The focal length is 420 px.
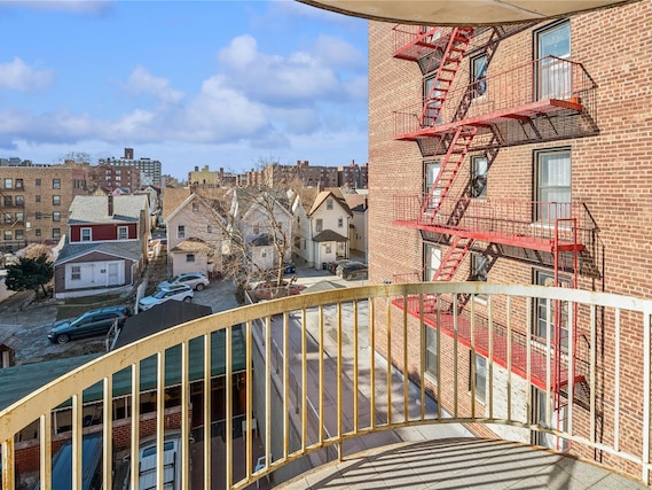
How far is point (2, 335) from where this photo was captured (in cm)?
1550

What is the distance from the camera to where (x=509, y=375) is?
9.15 feet

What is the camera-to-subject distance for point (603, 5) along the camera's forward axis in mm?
2240

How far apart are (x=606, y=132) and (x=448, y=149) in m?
3.44

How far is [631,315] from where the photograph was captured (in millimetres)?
6459

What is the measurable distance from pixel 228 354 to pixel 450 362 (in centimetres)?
907

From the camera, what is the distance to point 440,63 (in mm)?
10318

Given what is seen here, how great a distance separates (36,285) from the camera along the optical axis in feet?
89.4

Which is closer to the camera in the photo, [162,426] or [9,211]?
[162,426]

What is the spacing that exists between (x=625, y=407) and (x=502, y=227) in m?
3.79

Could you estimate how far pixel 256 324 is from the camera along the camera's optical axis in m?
15.9

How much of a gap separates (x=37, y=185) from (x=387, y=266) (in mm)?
46663

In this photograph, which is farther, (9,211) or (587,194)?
(9,211)

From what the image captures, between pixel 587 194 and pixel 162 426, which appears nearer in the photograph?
pixel 162 426

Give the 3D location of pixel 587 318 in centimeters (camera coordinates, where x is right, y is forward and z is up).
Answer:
(437, 700, -123)

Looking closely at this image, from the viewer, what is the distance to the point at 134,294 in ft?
91.6

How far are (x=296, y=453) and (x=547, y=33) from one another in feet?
28.4

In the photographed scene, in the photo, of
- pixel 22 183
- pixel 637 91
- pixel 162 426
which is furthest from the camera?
pixel 22 183

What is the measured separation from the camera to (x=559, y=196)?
7674 millimetres

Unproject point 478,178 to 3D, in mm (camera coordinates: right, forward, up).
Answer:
(3440, 9468, 1499)

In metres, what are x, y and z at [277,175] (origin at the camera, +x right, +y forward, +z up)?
(-4.54, 39.80, 6.60)

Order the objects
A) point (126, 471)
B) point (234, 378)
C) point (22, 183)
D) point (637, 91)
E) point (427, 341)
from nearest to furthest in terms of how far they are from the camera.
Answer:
point (637, 91) → point (126, 471) → point (427, 341) → point (234, 378) → point (22, 183)

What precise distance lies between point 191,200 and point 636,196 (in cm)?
3124
